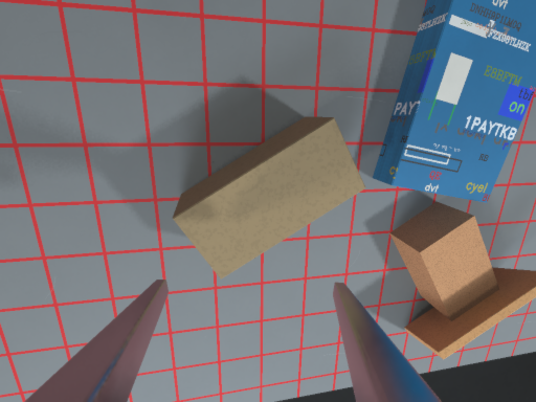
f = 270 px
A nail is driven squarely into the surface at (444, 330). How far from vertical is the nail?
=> 57°
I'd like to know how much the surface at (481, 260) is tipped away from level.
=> 0°
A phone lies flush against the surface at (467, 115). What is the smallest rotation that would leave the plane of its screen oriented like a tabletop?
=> 0°
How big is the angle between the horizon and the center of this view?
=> 69°
